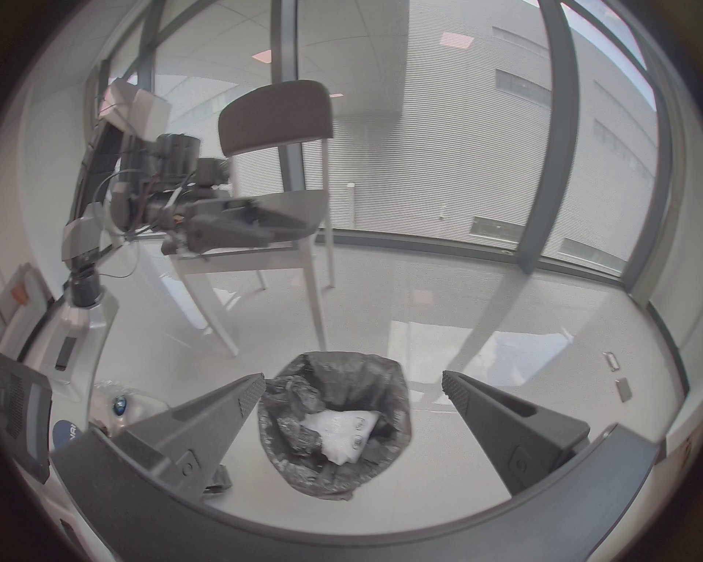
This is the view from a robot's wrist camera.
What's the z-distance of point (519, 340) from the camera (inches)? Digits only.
22.5
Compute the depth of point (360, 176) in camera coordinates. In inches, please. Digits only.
39.1
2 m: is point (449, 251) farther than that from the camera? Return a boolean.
False
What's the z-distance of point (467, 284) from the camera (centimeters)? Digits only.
85.2
